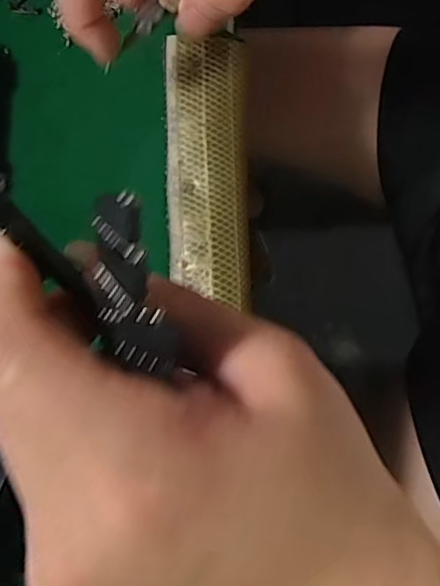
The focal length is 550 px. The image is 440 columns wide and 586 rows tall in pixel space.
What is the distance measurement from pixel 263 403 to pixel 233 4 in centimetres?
13.8

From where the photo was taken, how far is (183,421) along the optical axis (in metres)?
0.123

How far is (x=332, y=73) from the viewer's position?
15.92 inches

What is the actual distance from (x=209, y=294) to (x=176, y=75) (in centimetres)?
10.8

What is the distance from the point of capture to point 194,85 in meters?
0.261

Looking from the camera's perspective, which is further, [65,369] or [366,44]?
[366,44]

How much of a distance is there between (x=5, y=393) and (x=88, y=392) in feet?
0.049

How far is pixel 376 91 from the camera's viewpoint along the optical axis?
1.323 ft

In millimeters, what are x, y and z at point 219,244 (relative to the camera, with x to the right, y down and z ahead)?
(1, -25, 262)

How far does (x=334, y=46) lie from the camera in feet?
1.335

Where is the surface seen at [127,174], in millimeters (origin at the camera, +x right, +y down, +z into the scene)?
(-46, -63, 288)

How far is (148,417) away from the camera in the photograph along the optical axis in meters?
0.120

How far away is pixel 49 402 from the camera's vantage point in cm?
11.6

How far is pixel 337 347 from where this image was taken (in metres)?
1.021

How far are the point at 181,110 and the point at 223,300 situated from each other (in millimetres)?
93

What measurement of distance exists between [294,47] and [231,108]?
18.2cm

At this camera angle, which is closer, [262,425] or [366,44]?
[262,425]

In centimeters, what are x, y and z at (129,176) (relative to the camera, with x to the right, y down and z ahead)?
(-4.5, -6.2, 28.8)

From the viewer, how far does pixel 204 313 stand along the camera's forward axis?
5.87 inches
